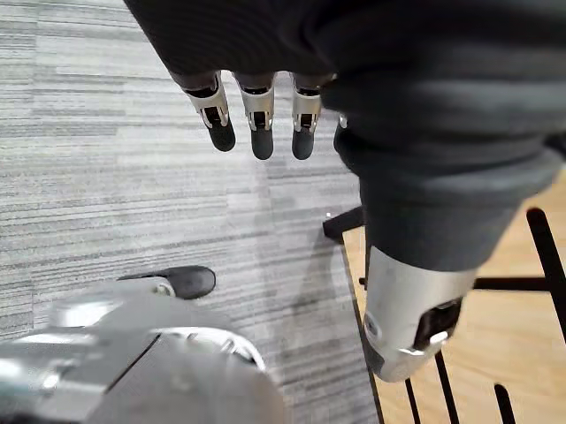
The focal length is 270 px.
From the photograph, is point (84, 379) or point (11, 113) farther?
point (11, 113)

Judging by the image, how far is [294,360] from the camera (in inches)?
23.32

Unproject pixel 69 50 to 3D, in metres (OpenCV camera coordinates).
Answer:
(-0.468, -0.359, 0.562)

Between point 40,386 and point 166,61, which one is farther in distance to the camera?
point 40,386

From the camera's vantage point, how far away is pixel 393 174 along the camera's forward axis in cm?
5.9

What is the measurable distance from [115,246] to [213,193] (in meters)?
0.215

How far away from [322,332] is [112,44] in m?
0.802

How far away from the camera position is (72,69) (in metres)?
0.558

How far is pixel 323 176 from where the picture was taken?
0.694 m

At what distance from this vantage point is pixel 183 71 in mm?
91

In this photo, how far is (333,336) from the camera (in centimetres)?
63.2

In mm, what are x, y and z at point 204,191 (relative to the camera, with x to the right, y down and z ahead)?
(-189, -64, 591)

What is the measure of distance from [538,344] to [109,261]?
64.9 cm

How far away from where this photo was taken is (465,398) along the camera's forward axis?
1.183ft

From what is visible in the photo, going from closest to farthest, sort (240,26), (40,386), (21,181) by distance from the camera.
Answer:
1. (240,26)
2. (40,386)
3. (21,181)

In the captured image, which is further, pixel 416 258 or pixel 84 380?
pixel 84 380

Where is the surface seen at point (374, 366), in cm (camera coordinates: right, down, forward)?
(3.1, 5.5, 10.0)

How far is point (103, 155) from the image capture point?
0.546m

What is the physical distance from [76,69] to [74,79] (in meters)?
0.025

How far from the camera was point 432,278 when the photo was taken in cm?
6.9

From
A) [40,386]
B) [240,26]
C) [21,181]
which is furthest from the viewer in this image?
[21,181]

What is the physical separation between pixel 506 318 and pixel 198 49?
38.2 centimetres

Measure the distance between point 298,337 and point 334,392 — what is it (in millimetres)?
151
